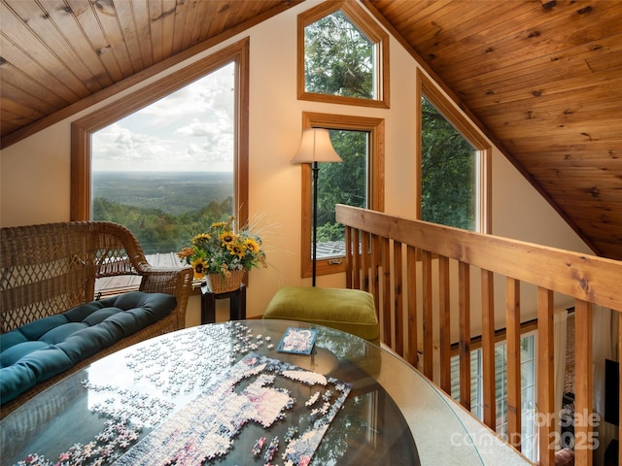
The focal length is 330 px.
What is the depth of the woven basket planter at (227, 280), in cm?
217.8
